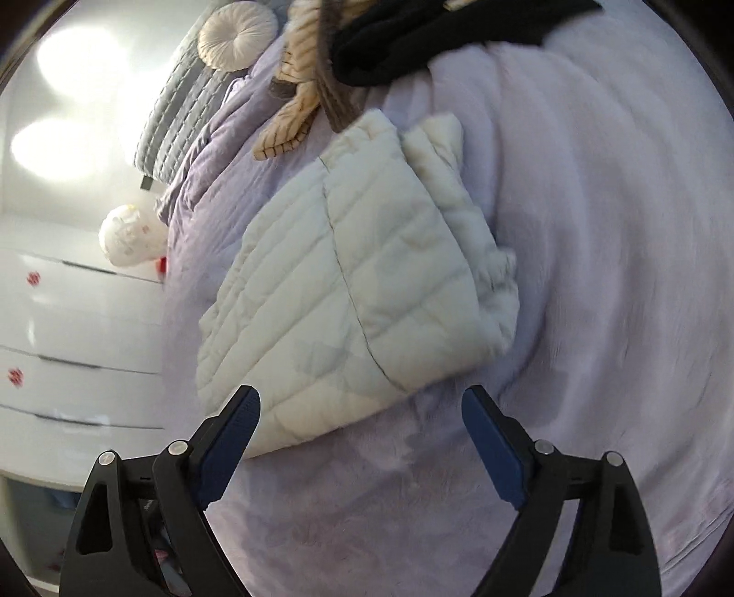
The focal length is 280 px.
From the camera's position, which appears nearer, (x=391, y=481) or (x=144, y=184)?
(x=391, y=481)

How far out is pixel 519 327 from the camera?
0.153 m

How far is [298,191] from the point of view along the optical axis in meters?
0.246

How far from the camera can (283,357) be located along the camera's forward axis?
212mm

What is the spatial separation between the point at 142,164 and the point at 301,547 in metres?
1.864

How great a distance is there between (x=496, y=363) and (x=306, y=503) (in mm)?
260

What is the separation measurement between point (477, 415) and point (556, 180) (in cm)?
15.9

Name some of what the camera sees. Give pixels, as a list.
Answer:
- round cushion (239, 34)

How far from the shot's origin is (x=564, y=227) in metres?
0.136

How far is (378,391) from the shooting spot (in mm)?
164

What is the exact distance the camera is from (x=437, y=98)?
0.214 metres

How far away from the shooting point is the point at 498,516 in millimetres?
139

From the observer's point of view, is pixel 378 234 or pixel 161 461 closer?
pixel 161 461

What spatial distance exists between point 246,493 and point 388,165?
1.581 feet

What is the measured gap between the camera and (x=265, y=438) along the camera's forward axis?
23.4 centimetres

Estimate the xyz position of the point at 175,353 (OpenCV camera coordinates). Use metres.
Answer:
(-0.605, 0.135, 0.775)

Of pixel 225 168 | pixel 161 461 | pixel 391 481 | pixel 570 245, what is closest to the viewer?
pixel 161 461

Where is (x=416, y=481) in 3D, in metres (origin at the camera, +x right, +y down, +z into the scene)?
(0.044, 0.132, 0.189)
